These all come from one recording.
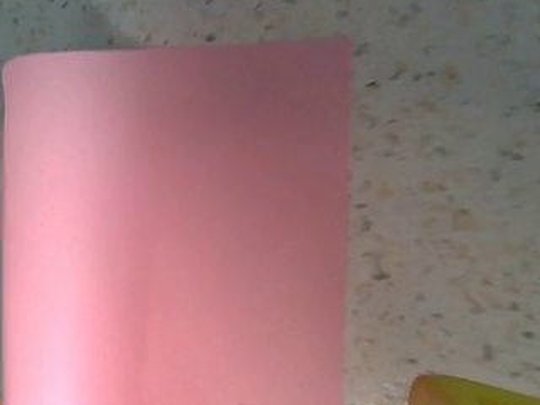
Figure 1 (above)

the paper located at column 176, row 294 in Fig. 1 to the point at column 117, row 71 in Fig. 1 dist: 2.4 inches
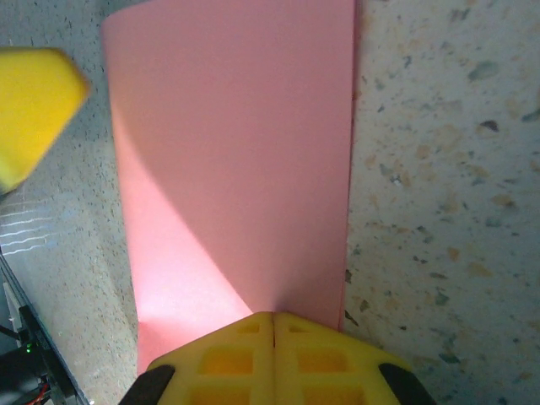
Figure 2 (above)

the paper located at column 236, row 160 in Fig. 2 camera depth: 3.4 inches
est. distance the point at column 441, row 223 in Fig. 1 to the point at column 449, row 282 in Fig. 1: 0.5 inches
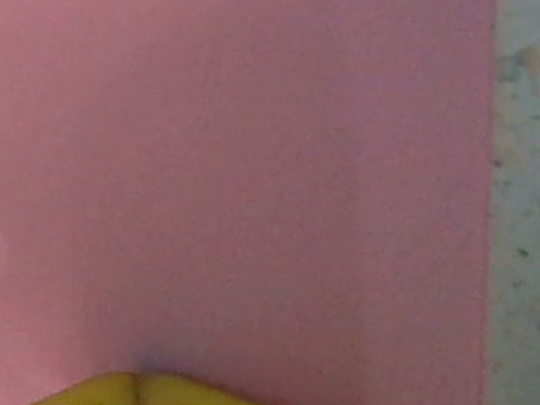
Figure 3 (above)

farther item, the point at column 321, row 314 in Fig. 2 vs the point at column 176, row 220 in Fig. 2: The point at column 176, row 220 in Fig. 2
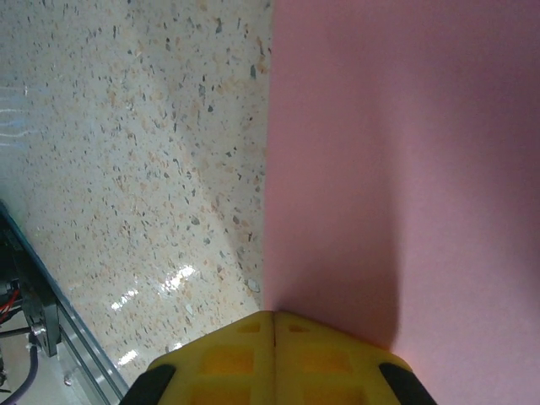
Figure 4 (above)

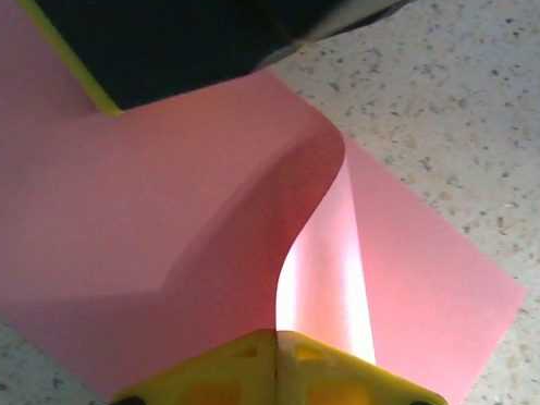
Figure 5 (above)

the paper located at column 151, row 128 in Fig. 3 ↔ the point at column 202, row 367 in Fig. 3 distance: 1.0 inches
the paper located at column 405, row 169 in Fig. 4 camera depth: 2.4 inches
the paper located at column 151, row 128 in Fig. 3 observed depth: 3.1 inches
